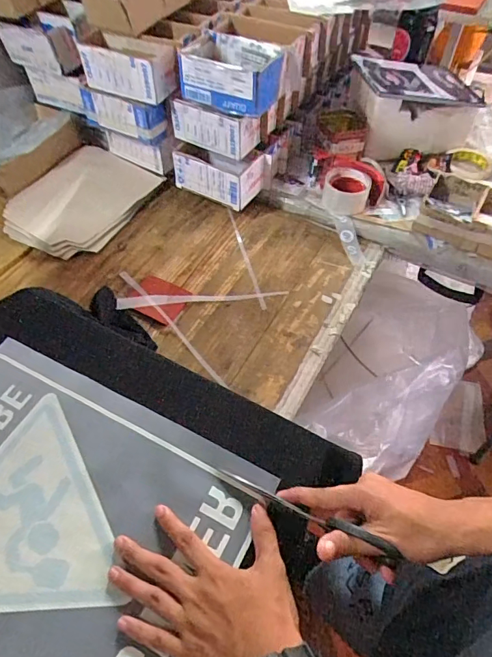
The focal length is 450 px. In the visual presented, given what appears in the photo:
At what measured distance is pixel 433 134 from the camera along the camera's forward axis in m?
0.95

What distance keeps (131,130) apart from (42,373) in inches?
20.84

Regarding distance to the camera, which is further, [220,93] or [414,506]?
[220,93]

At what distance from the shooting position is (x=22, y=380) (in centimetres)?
52.6

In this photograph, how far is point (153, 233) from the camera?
2.847 feet

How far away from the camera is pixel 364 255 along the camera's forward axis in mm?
822

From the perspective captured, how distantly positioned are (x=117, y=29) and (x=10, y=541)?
2.665 feet

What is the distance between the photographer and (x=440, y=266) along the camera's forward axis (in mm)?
809

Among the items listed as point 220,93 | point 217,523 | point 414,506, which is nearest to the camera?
point 414,506

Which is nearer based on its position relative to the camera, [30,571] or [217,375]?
[30,571]

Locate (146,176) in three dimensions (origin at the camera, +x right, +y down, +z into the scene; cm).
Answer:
(-21.1, -32.1, 94.7)

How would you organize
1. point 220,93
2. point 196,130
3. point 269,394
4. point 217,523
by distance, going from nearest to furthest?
point 217,523 → point 269,394 → point 220,93 → point 196,130

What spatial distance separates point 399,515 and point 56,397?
382 mm

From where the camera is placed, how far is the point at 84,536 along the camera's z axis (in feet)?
1.39

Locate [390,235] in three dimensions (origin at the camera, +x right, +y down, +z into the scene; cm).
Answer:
(26.8, -17.2, 82.8)

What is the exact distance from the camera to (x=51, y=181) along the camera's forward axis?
0.93 m

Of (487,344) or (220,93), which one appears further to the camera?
(487,344)

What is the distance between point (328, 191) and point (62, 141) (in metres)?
0.57

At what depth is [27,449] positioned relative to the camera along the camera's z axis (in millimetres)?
478

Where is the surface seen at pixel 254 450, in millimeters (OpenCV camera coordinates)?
(10, 134, 494)

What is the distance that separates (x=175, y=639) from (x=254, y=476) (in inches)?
5.90

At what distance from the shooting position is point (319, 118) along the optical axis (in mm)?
899

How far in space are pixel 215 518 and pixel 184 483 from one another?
47mm
